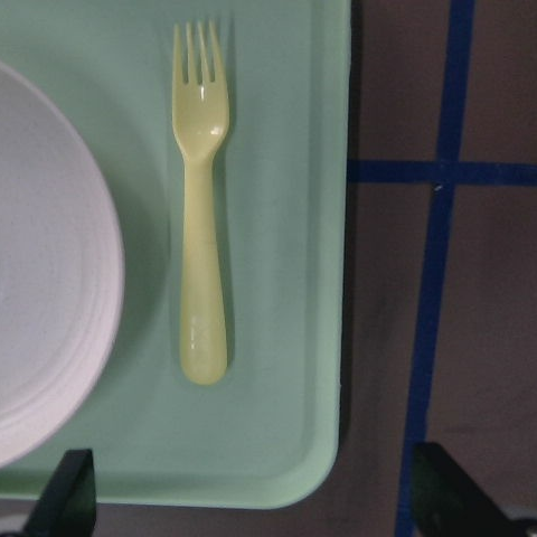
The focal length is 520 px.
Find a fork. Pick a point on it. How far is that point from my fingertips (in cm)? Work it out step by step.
Where the fingertips would meet: at (249, 457), depth ≈ 16.0 cm
Fork: at (199, 95), depth ≈ 22.2 cm
Ahead = object depth − fingertip depth = 22.2 − 16.0 = 6.2 cm
Right of the fingertips ≈ -1.6 cm
Down from the fingertips ≈ -13.2 cm
Total distance = √(ahead² + right² + down²) = √(6.2² + (-1.6)² + (-13.2)²) = 14.7 cm
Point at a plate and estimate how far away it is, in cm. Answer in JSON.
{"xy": [30, 251], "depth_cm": 23.8}
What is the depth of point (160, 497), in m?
0.24
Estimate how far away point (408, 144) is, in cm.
22.1
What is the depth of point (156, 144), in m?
0.23
